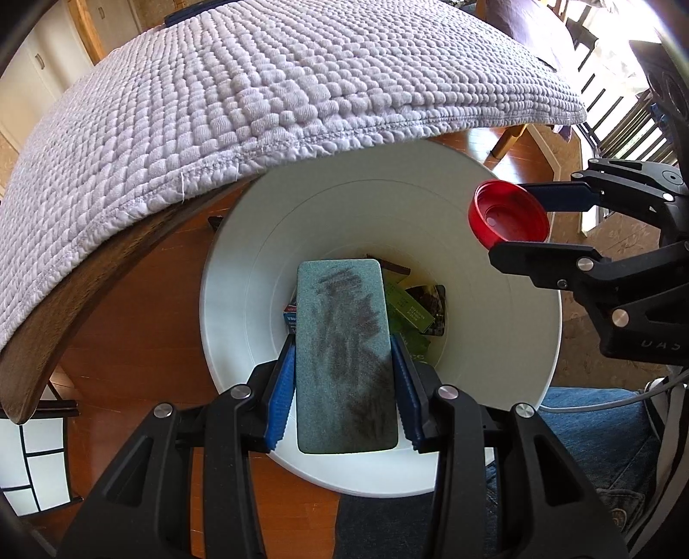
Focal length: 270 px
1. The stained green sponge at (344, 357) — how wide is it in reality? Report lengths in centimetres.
Roughly 3.8 centimetres
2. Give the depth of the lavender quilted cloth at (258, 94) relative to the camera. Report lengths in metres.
Roughly 0.094 metres
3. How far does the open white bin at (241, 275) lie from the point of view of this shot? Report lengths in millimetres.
Roughly 179 millimetres
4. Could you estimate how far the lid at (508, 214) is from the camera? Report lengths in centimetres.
Roughly 11.9 centimetres
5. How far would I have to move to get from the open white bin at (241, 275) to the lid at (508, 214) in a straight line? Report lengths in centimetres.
Roughly 17.5 centimetres
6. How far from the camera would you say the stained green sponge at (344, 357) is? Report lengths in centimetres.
Roughly 10.1 centimetres
